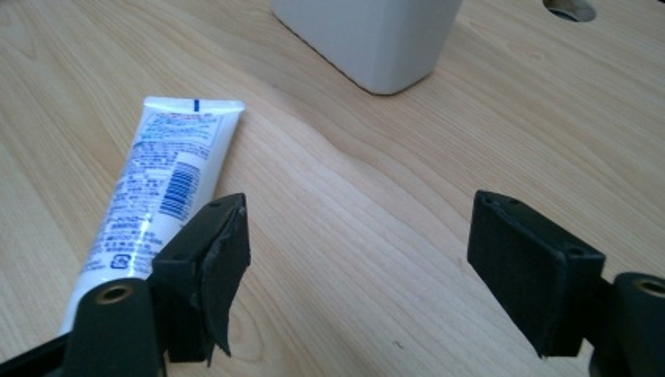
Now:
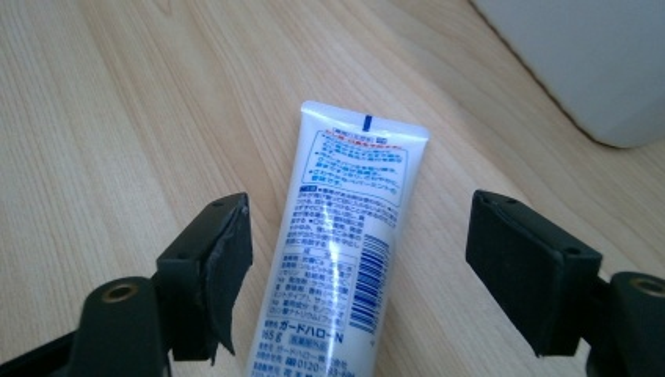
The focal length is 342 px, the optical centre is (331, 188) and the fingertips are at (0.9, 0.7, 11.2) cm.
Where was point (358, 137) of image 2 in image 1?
[189, 115]
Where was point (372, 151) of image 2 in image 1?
[197, 121]
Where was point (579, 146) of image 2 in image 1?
[361, 99]
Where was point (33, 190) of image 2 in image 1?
out of view
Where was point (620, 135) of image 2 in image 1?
[387, 86]
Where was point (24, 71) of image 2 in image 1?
out of view
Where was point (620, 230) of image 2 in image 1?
[394, 145]
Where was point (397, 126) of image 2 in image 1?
[220, 103]
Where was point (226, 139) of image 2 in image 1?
[86, 136]
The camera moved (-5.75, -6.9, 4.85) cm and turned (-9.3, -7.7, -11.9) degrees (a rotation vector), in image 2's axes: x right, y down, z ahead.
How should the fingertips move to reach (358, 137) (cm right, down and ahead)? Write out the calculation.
Same point in image 1: (189, 115)
Lens distortion: small
Corrected for the turn = (189, 115) rotated by (9.3, 7.7, 11.9) degrees = (258, 35)
Disparity in y = 35 - 137 = -102 px
Pixels from centre = 35 - 188 = -153 px
Depth = (focal length * move down - pixels from centre * move ahead) / disparity = (342 * (-6.9) - (-153) * 4.85) / (-102) = (-2359.8 - (-742.05)) / (-102) = -1617.75 / (-102) = 15.9 cm
Right of the camera = (x - centre x) * depth / focal length = (358 - 331) * 15.9 / 342 = 1.3 cm
Down from the camera = (y - centre y) * depth / focal length = (137 - 188) * 15.9 / 342 = -2.4 cm
From the fingertips = (right, down, depth) - fingertips = (1.3, -2.4, 15.9) - (0.9, 0.7, 11.2) = (0.4, -3.1, 4.7) cm
Between the fingers? no
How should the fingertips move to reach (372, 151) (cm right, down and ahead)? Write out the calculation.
Same point in image 1: (197, 121)
Lens distortion: small
Corrected for the turn = (197, 121) rotated by (9.3, 7.7, 11.9) degrees = (264, 43)
Disparity in x = 264 - 372 = -108 px
Pixels from centre = 264 - 331 = -67 px
Depth = (focal length * move right - pixels from centre * move ahead) / disparity = (342 * (-5.75) - (-67) * 4.85) / (-108) = (-1966.5 - (-324.95)) / (-108) = -1641.55 / (-108) = 15.2 cm
Right of the camera = (x - centre x) * depth / focal length = (372 - 331) * 15.2 / 342 = 1.8 cm
Down from the camera = (y - centre y) * depth / focal length = (151 - 188) * 15.2 / 342 = -1.6 cm
From the fingertips = (right, down, depth) - fingertips = (1.8, -1.6, 15.2) - (0.9, 0.7, 11.2) = (0.9, -2.3, 4.0) cm
Between the fingers? no
